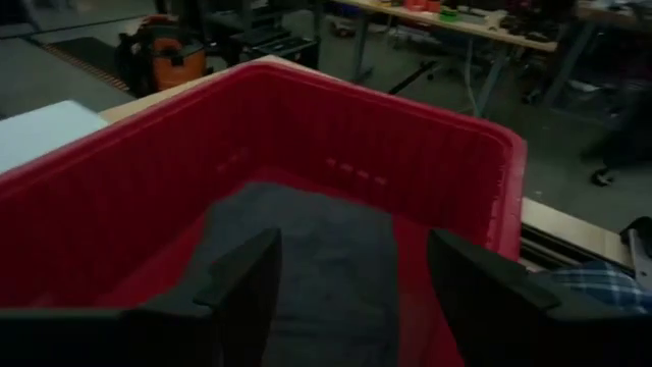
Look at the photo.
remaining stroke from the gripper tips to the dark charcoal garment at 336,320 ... 0.169 metres
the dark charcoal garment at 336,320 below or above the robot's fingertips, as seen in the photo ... below
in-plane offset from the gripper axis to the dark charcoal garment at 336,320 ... left: 0.003 metres, down: 0.185 metres
